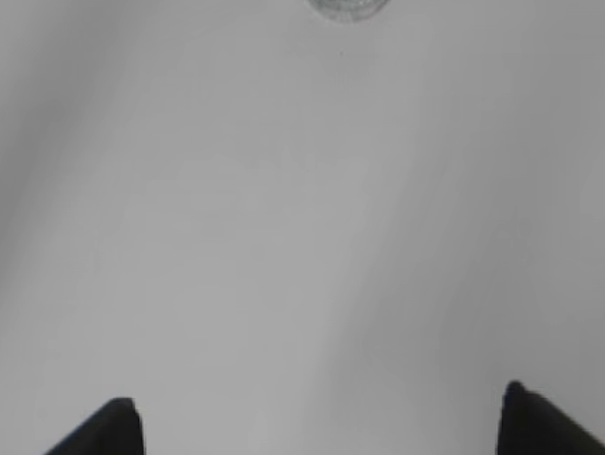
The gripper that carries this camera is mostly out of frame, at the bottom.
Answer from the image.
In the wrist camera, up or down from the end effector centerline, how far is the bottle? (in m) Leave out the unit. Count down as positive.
-0.059

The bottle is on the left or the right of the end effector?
right

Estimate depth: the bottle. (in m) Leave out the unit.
0.445

